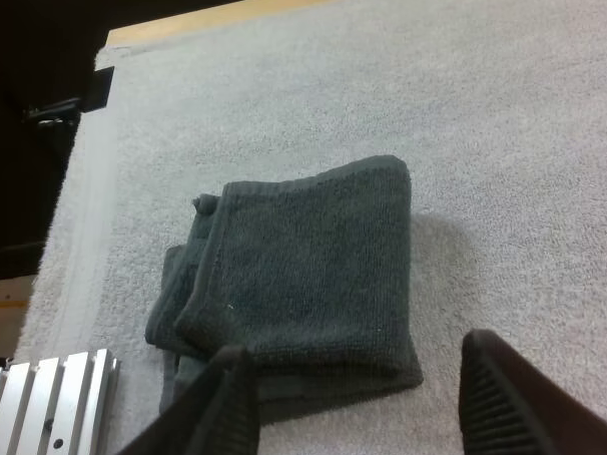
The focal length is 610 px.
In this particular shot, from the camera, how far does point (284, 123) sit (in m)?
0.497

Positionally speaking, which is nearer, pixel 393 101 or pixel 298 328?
pixel 298 328

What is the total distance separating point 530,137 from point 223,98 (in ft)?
0.849

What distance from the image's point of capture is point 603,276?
0.340 metres

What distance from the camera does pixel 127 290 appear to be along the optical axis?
411 mm

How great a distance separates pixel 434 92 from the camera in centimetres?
48.3

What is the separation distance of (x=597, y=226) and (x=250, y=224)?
21.0 cm

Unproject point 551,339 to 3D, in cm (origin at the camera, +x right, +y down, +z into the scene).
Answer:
(13.2, 5.9, 32.1)

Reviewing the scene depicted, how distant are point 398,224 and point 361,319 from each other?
0.066 metres

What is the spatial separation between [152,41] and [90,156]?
170 mm

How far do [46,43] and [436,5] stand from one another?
1.510 ft

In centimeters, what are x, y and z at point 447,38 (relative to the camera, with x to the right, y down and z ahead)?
(12.4, -16.3, 52.8)

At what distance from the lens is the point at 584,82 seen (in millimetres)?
453

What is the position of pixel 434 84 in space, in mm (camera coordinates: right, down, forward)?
(105, -114, 489)

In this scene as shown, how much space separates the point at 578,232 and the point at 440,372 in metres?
0.126

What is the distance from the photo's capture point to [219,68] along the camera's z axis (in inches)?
22.47

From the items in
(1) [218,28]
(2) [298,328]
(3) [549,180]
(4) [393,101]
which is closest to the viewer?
(2) [298,328]

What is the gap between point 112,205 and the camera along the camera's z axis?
1.550 ft

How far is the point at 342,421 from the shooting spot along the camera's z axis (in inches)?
12.46

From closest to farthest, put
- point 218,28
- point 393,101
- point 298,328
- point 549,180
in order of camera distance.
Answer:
point 298,328 < point 549,180 < point 393,101 < point 218,28

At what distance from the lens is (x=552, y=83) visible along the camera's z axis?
46.0cm

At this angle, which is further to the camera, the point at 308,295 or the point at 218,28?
the point at 218,28

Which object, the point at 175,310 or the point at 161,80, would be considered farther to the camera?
the point at 161,80
